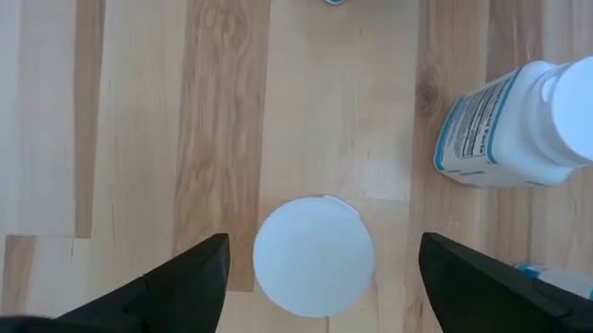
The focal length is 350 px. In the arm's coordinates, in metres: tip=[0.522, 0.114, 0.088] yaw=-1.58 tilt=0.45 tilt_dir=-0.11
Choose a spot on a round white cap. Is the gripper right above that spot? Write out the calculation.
Round white cap: pixel (312, 245)
Where the gripper would land: (321, 245)
Gap right in the picture ≈ -0.003 m
Gap up in the picture ≈ -0.001 m
Picture right, in the arm's axes = (cos(yaw), sin(yaw)) = (cos(-1.58), sin(-1.58)) = (-0.009, -1.000)
Picture up, in the arm's axes = (-sin(yaw), cos(yaw)) = (1.000, -0.009)
Move = gap right × picture right + gap up × picture up = -0.003 × (-0.009, -1.000) + (-0.001) × (1.000, -0.009) = (-0.001, 0.003) m
Goal = tip + move = (0.522, 0.114) + (-0.001, 0.003) = (0.521, 0.117) m
Distance to move = √((-0.001)² + 0.003²) = 0.003 m
Lined up (within 0.02 m)? 0.003 < 0.02, so yes
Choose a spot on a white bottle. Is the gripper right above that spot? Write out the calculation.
White bottle: pixel (543, 123)
Where the gripper would land: (321, 245)
Gap right in the picture ≈ 0.082 m
Gap up in the picture ≈ 0.045 m
Picture right, in the arm's axes = (cos(yaw), sin(yaw)) = (cos(-1.58), sin(-1.58)) = (-0.009, -1.000)
Picture up, in the arm's axes = (-sin(yaw), cos(yaw)) = (1.000, -0.009)
Move = gap right × picture right + gap up × picture up = 0.082 × (-0.009, -1.000) + 0.045 × (1.000, -0.009) = (0.044, -0.082) m
Goal = tip + move = (0.522, 0.114) + (0.044, -0.082) = (0.566, 0.032) m
Distance to move = √(0.044² + (-0.082)²) = 0.093 m
Lined up (within 0.02 m)? 0.093 ≥ 0.02, so no
